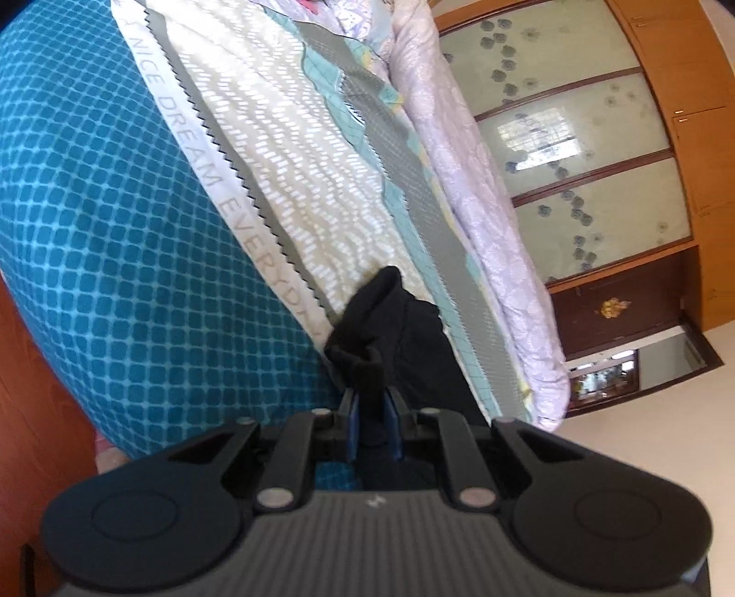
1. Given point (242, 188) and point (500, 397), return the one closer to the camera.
That's point (242, 188).
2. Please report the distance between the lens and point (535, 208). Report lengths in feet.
Close to 6.8 feet.
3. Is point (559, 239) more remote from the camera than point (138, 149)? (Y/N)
Y
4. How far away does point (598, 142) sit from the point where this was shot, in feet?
Around 5.5 feet.
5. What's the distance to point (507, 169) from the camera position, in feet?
It's about 6.6 feet away.
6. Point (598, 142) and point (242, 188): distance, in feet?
I get 7.8 feet.
